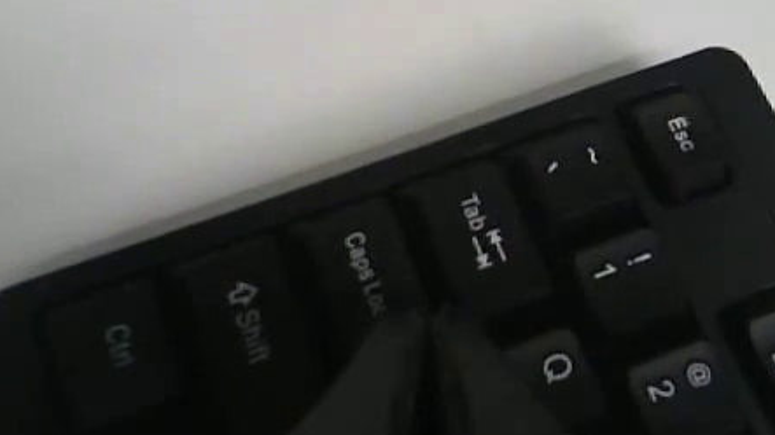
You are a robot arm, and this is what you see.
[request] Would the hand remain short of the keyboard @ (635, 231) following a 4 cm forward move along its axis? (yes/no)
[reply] No.
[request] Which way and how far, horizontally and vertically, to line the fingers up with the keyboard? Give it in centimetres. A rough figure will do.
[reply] 3 cm to the right, 2 cm up.
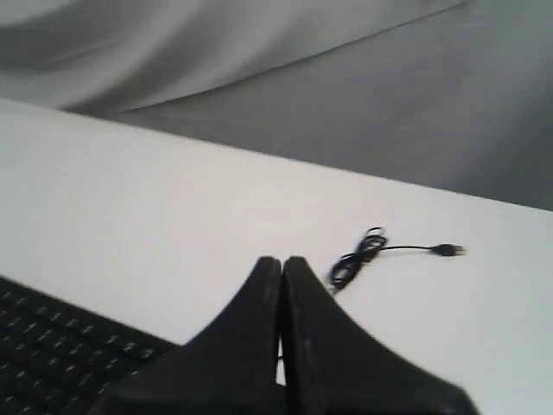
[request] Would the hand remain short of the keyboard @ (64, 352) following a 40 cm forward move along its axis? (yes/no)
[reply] No.
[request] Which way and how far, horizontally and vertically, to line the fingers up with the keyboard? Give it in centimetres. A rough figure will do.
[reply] 18 cm to the left, 18 cm down.
